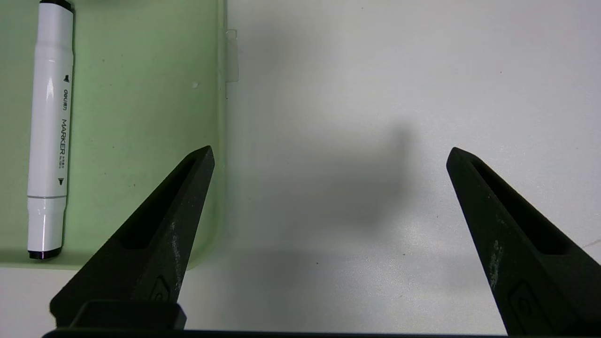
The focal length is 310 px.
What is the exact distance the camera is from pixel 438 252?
0.551 ft

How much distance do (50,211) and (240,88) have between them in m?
0.132

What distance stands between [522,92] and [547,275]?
0.132 m

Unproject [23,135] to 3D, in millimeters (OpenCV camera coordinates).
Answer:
(-173, -23, 188)

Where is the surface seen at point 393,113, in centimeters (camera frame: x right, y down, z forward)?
(5.0, -3.3, 17.1)

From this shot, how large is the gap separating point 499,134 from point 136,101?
208 millimetres

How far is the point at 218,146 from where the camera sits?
7.01 inches

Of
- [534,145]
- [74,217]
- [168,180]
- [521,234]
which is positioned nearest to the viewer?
[521,234]

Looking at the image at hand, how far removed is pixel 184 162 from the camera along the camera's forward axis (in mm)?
110

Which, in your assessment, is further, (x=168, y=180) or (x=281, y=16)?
(x=281, y=16)

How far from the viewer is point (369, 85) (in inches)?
6.79

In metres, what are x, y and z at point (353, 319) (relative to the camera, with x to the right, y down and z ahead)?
(0.029, 0.083, 0.172)

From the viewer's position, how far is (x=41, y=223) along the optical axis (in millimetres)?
175

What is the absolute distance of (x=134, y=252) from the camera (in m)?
0.076

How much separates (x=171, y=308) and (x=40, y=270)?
188 mm

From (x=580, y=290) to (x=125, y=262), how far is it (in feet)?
0.342

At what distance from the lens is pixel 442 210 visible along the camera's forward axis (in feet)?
0.552

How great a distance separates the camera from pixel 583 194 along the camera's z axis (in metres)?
0.162

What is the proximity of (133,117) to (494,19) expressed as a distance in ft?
0.703

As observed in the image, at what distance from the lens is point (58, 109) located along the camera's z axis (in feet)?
0.578

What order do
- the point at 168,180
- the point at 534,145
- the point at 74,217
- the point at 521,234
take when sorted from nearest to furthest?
1. the point at 521,234
2. the point at 168,180
3. the point at 534,145
4. the point at 74,217

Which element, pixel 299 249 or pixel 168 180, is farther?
pixel 299 249
